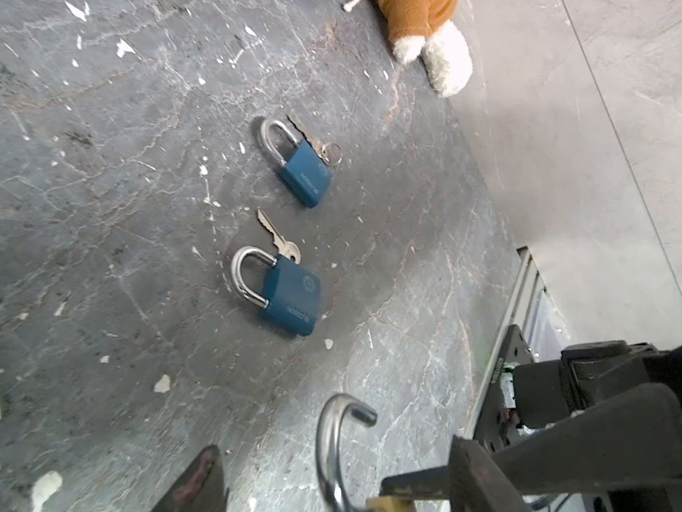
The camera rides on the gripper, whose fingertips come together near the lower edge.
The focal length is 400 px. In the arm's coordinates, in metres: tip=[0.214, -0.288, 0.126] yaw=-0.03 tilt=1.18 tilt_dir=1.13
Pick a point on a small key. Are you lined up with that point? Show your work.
Small key: pixel (288, 248)
Going straight down, the gripper lands at: (143, 488)
Offset right in the picture ≈ 0.061 m
Offset up in the picture ≈ 0.131 m
Picture right, in the arm's axes = (cos(yaw), sin(yaw)) = (cos(-0.03), sin(-0.03)) = (1.000, -0.030)
Picture up, in the arm's axes = (-sin(yaw), cos(yaw)) = (0.030, 1.000)
Move = offset right · picture right + offset up · picture up = 0.061 · (1.000, -0.030) + 0.131 · (0.030, 1.000) = (0.065, 0.129) m
Target = tip + move = (0.214, -0.288) + (0.065, 0.129) = (0.279, -0.159) m
Distance to move = √(0.065² + 0.129²) = 0.144 m
Lined up (within 0.02 m)? 0.144 ≥ 0.02, so no
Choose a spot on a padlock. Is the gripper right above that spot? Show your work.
Padlock: pixel (292, 288)
Going straight down, the gripper lands at: (143, 488)
Offset right in the picture ≈ 0.058 m
Offset up in the picture ≈ 0.099 m
Picture right, in the arm's axes = (cos(yaw), sin(yaw)) = (cos(-0.03), sin(-0.03)) = (1.000, -0.030)
Picture up, in the arm's axes = (-sin(yaw), cos(yaw)) = (0.030, 1.000)
Move = offset right · picture right + offset up · picture up = 0.058 · (1.000, -0.030) + 0.099 · (0.030, 1.000) = (0.061, 0.097) m
Target = tip + move = (0.214, -0.288) + (0.061, 0.097) = (0.275, -0.191) m
Distance to move = √(0.061² + 0.097²) = 0.115 m
Lined up (within 0.02 m)? 0.115 ≥ 0.02, so no
